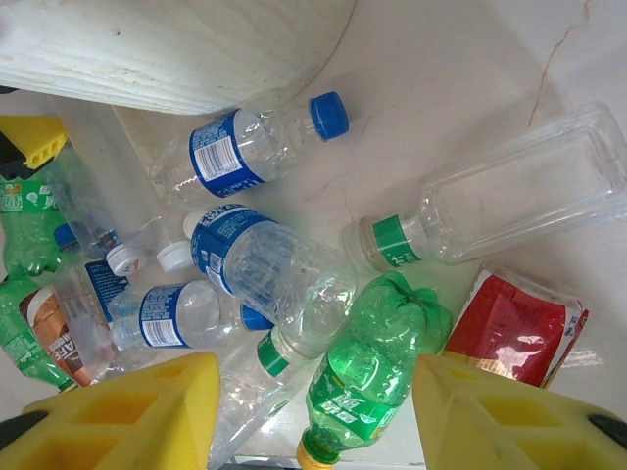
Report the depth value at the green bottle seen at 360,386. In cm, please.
23.9

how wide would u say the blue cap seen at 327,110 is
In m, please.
0.023

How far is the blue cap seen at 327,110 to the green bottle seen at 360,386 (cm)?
18.1

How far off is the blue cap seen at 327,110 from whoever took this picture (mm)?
259

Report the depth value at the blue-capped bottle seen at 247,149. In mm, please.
270

